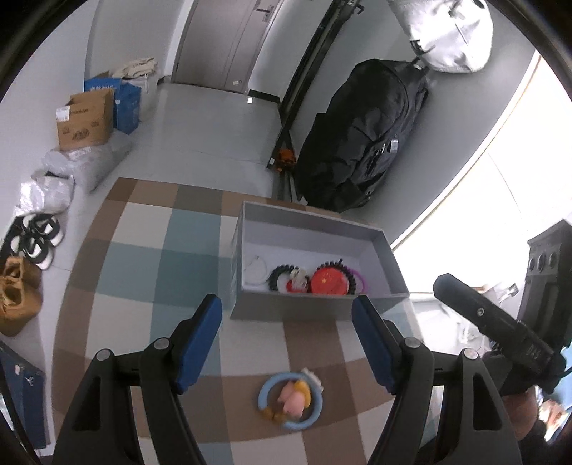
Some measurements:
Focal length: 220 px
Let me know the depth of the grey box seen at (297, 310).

18.8 centimeters.

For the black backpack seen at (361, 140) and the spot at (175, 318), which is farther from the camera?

The black backpack seen at (361, 140).

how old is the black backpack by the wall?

Can't tell its age from a photo.

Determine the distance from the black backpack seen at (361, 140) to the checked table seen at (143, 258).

44.5 centimeters.

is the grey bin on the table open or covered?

open, no lid

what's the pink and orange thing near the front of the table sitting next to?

It's next to a blue ring, partly inside it.

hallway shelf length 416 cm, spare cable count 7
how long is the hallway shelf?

416 cm

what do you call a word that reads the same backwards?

It's called a palindrome.

